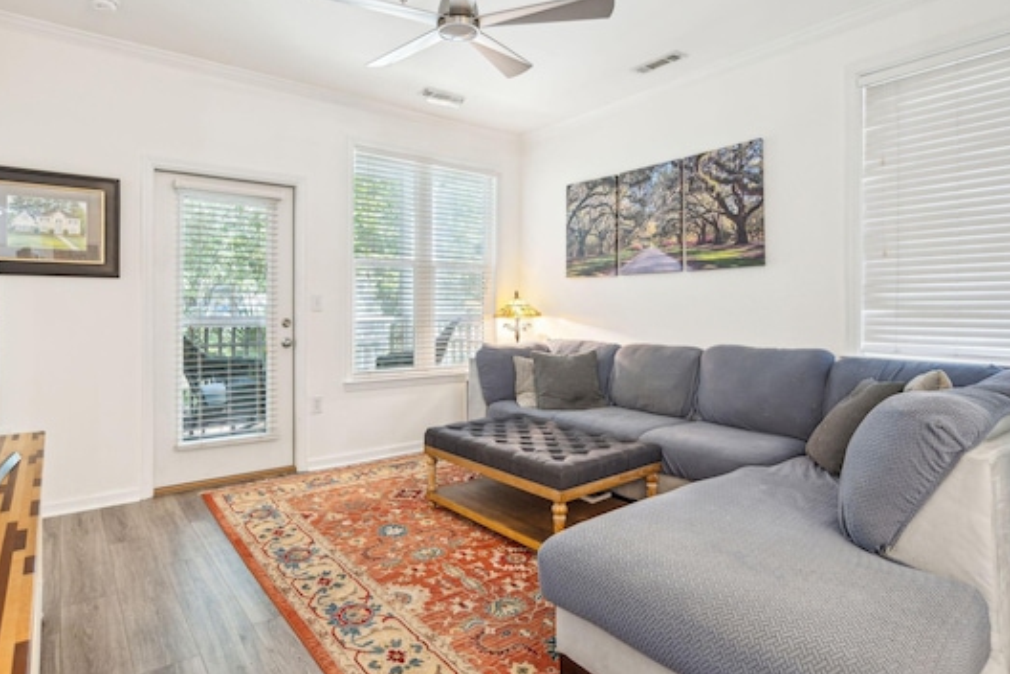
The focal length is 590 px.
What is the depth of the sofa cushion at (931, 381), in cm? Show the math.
Edge pixels: (904, 386), (952, 383)
True span ~ 19.3 cm
Span in the image = sqrt((952 - 904)**2 + (386 - 383)**2) = 48 px
Distance from the camera = focal length * true span / span in the image = 590 * 19.3 / 48 = 237.2 cm
